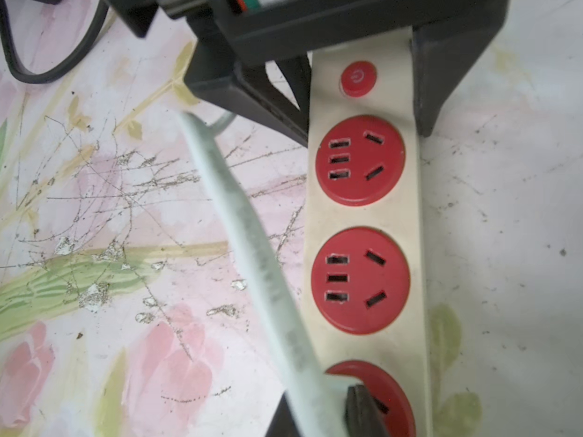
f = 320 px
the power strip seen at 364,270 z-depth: 4.4 in.
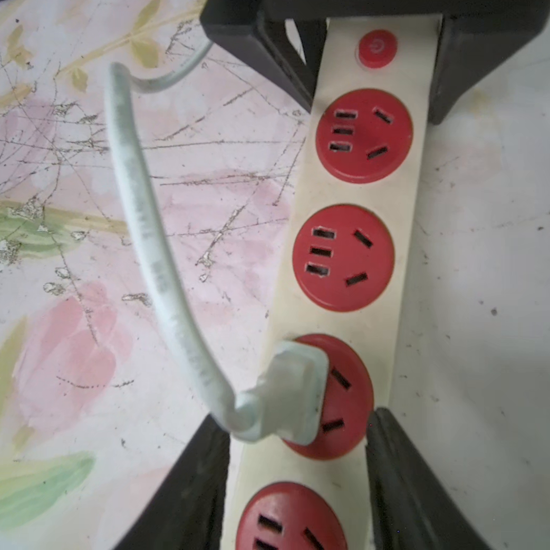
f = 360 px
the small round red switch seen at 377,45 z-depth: 5.7 in.
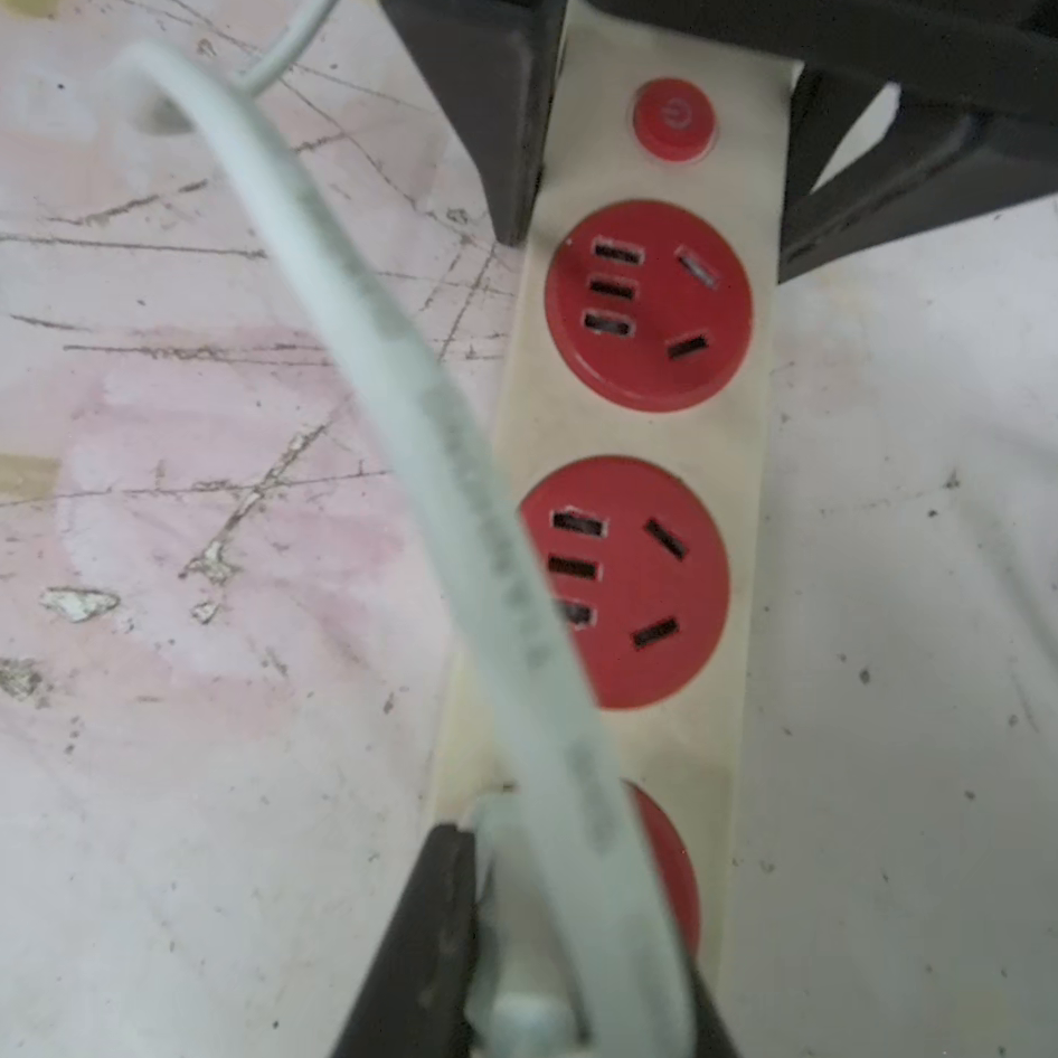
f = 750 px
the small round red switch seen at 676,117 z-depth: 5.4 in.
